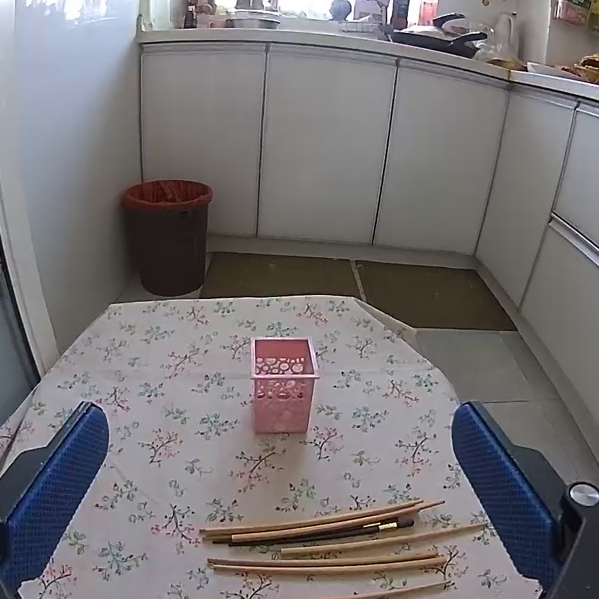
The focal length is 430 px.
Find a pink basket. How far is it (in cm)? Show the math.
Position in the image: (284, 362)
Opposite edges: (284, 338), (286, 432)
Apparent span = sqrt((286 - 284)**2 + (432 - 338)**2) = 94 px
Real span ~ 12.0 cm
Distance = focal length * real span / apparent span = 430 * 12.0 / 94 = 54.9 cm
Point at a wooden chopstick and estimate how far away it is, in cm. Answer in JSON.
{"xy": [410, 589], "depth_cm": 33.2}
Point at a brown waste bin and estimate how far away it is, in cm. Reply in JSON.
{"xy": [166, 213], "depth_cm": 111.5}
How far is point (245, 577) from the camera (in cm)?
34.8
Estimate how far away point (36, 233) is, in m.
0.739
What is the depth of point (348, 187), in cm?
136.7
